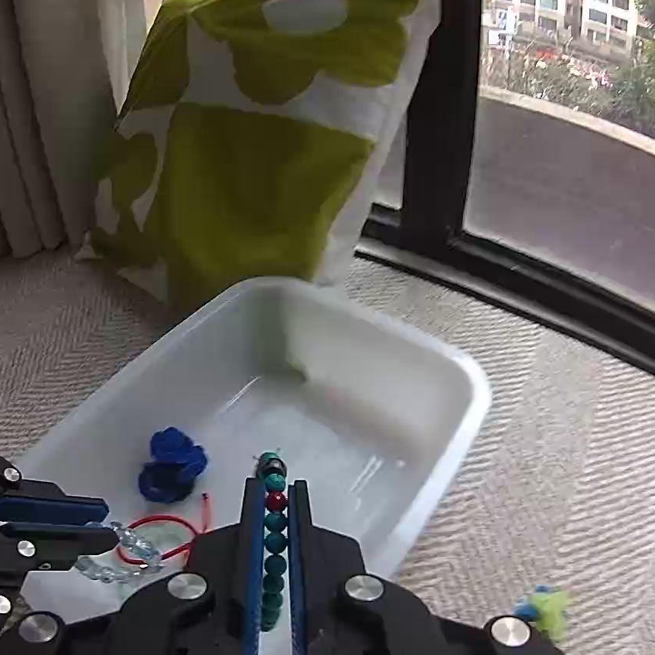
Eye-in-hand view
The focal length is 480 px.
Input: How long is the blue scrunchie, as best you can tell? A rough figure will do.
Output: about 5 cm
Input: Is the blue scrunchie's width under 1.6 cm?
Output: nope
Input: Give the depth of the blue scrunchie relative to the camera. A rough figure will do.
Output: about 30 cm
